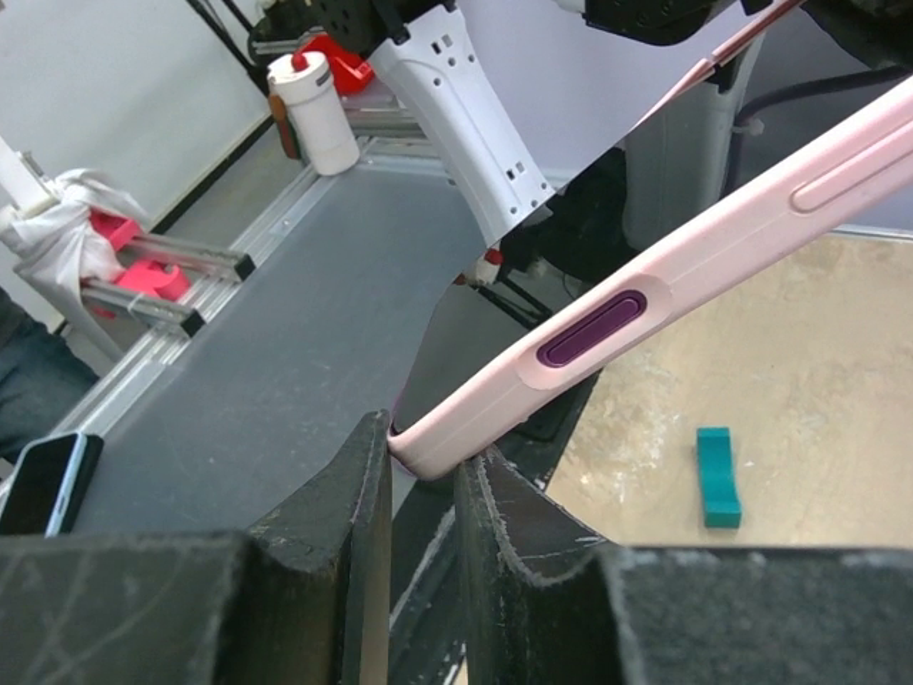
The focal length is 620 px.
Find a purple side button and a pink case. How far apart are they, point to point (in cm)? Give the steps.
Purple side button: at (592, 328), depth ≈ 10.6 cm
Pink case: at (702, 257), depth ≈ 9.8 cm
Offset in the image plane ≈ 1.9 cm
Depth offset = 10.6 − 9.8 = 0.8 cm
Total distance = √(offset in the image plane² + depth offset²) = √(1.9² + 0.8²) = 2.1 cm
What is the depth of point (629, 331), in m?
0.105
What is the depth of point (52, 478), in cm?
68.3
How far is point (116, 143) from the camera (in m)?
2.461
